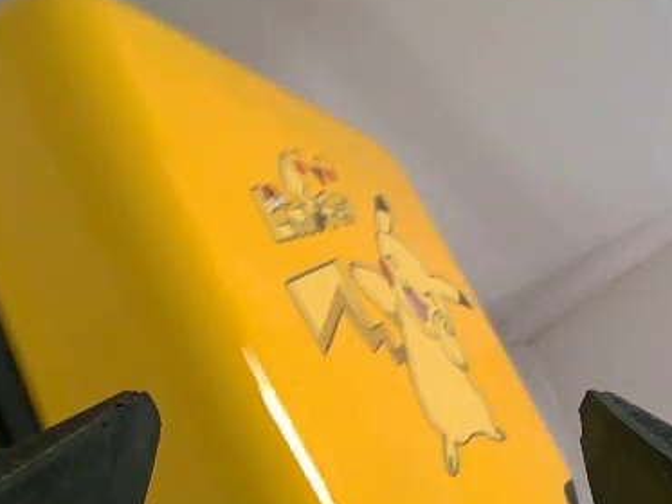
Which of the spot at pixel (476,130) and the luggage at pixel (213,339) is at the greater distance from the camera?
the spot at pixel (476,130)
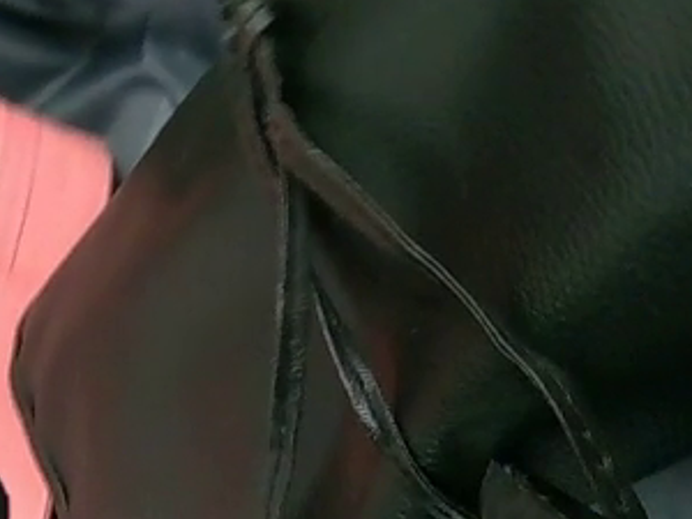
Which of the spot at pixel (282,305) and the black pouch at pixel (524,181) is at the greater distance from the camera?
the spot at pixel (282,305)
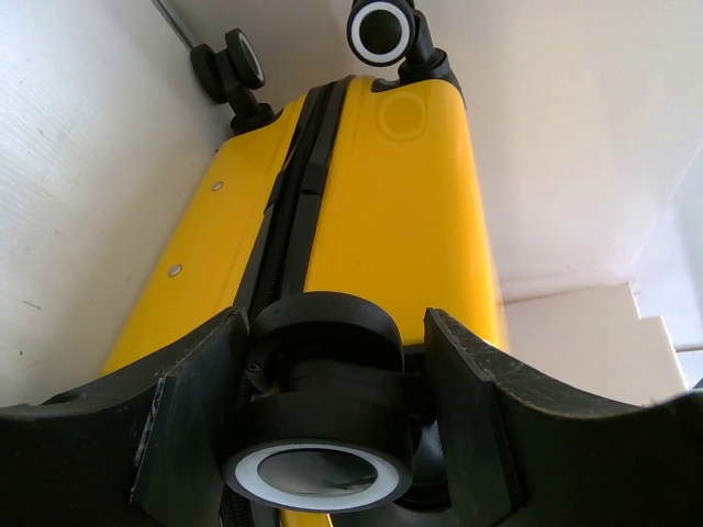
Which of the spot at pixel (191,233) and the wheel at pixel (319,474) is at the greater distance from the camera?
the spot at pixel (191,233)
